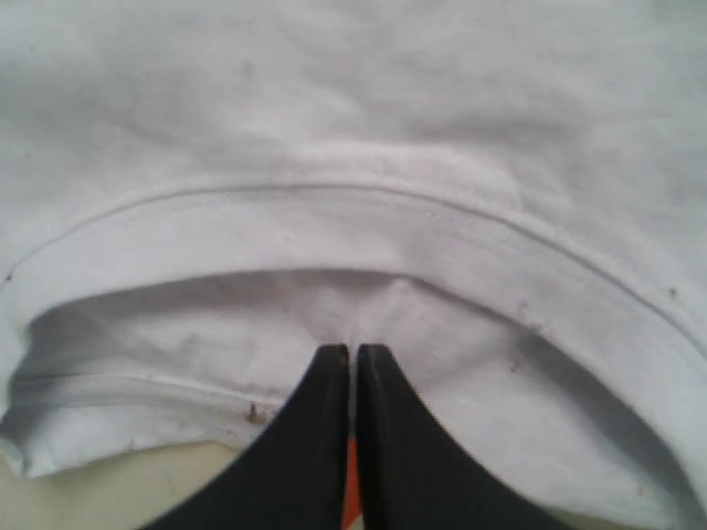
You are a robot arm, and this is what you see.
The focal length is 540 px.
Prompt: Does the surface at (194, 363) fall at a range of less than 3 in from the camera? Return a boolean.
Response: false

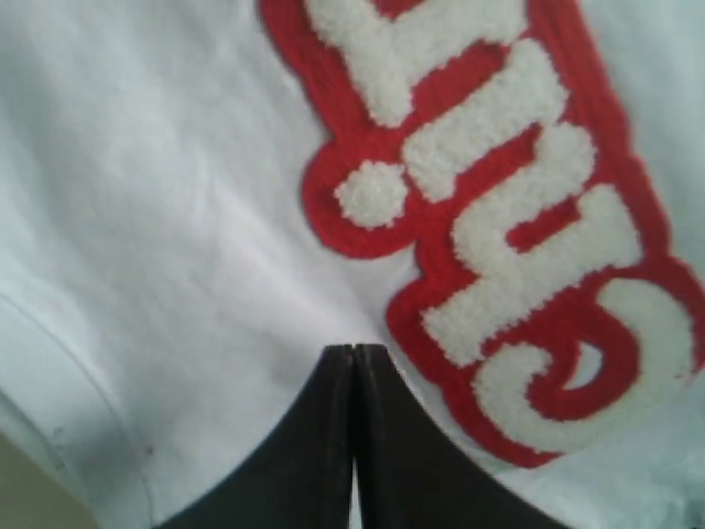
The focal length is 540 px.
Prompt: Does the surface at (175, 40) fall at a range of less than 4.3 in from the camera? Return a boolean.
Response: false

